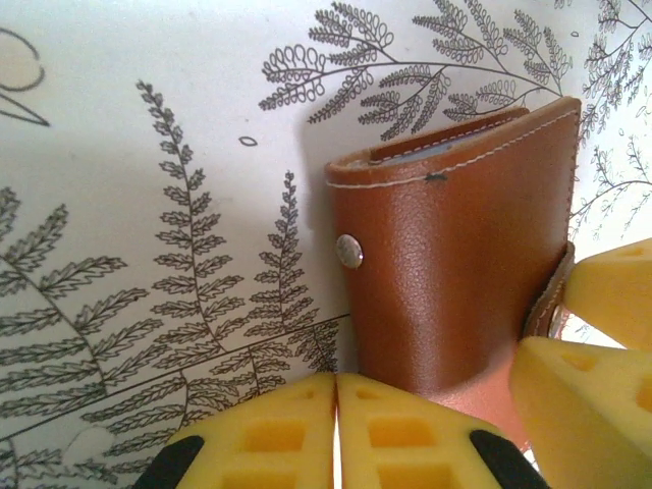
the spot at column 593, row 80 depth (from camera) ... 13.7cm
the spot at column 239, row 443 z-depth ... 6.4cm
sensor-to-spot at column 193, row 152 distance ... 6.5cm
the spot at column 435, row 252 camera distance ... 7.1cm
the spot at column 359, row 53 depth value ... 7.9cm
